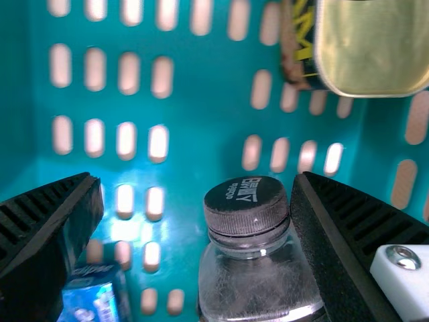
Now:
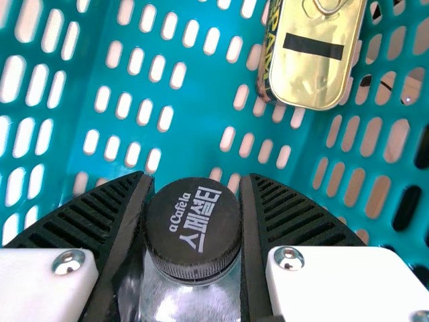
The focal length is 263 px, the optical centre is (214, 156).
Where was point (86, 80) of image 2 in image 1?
[28, 114]
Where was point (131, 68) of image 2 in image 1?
[91, 81]
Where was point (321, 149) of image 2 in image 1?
[396, 146]
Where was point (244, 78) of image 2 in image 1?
[261, 60]
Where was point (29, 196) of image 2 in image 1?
out of view
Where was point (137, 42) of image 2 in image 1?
[90, 39]
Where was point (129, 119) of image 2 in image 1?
[108, 155]
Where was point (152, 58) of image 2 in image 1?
[118, 59]
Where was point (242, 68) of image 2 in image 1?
[255, 46]
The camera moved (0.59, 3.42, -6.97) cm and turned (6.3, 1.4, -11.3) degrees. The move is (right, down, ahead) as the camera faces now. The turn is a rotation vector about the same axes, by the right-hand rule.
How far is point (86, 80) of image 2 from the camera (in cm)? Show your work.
Same point in image 1: (28, 114)
Lens distortion: small
Corrected for the turn = (28, 114) rotated by (-6.3, -1.4, 11.3) degrees = (31, 107)
Shift in x = 31 - 86 = -55 px
Pixels from centre = 31 - 214 = -183 px
Depth = (focal length * move right - pixels from centre * move ahead) / shift = (263 * 0.59 - (-183) * (-6.97)) / (-55) = (155.17 - 1275.51) / (-55) = -1120.34 / (-55) = 20.4 cm
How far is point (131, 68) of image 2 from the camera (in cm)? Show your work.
Same point in image 1: (91, 81)
Lens distortion: small
Corrected for the turn = (91, 81) rotated by (-6.3, -1.4, 11.3) degrees = (101, 88)
Shift in x = 101 - 131 = -30 px
Pixels from centre = 101 - 214 = -113 px
Depth = (focal length * move right - pixels from centre * move ahead) / shift = (263 * 0.59 - (-113) * (-6.97)) / (-30) = (155.17 - 787.61) / (-30) = -632.44 / (-30) = 21.1 cm
